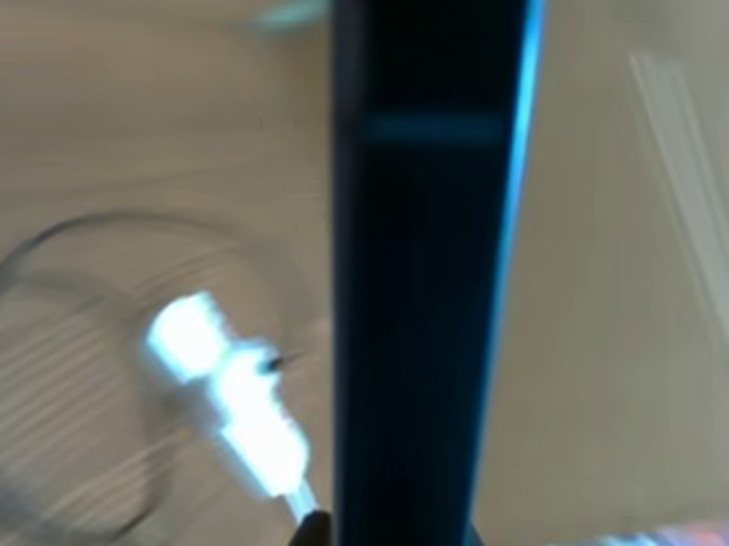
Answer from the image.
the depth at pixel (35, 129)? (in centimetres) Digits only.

57.9

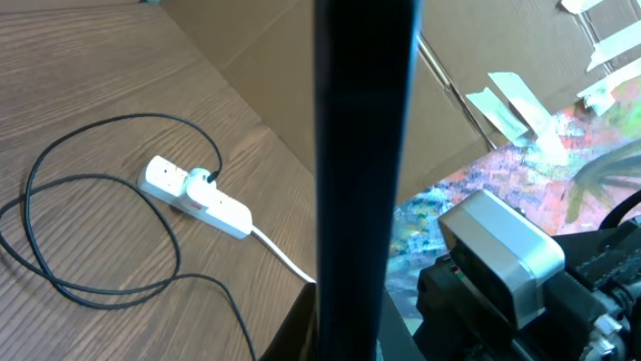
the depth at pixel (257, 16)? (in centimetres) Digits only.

86.2

